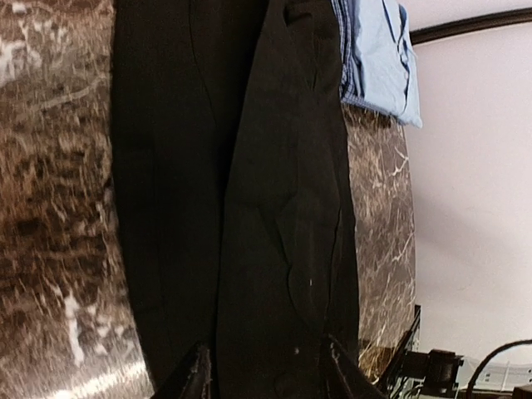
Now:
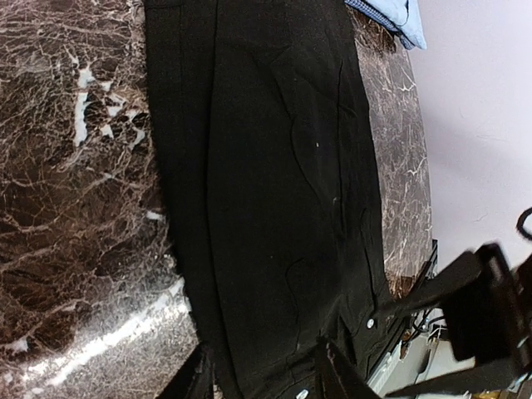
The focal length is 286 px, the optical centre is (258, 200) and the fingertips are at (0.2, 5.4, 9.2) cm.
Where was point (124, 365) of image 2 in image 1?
out of view
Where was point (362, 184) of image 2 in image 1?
[340, 306]
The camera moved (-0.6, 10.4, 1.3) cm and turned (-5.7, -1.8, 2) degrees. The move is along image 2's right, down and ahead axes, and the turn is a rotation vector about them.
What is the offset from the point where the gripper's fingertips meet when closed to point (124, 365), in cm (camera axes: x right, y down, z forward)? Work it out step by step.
Same point in image 1: out of view, so can't triangulate
Depth by eye ≈ 11.9 cm
Right of the camera ≈ -6.9 cm
Down from the camera ≈ 8.5 cm
Offset = (right, down, depth) - fingertips = (-6.9, 8.5, 11.9) - (0.2, 5.4, 9.2) = (-7.1, 3.1, 2.7) cm
Between the fingers? no
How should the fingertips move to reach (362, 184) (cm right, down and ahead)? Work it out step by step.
Same point in image 1: (340, 306)
Lens distortion: too large to triangulate
Depth by eye ≈ 29.3 cm
Right of the camera ≈ 11.1 cm
Down from the camera ≈ -1.8 cm
Offset = (right, down, depth) - fingertips = (11.1, -1.8, 29.3) - (0.2, 5.4, 9.2) = (10.9, -7.2, 20.1) cm
Between the fingers? no
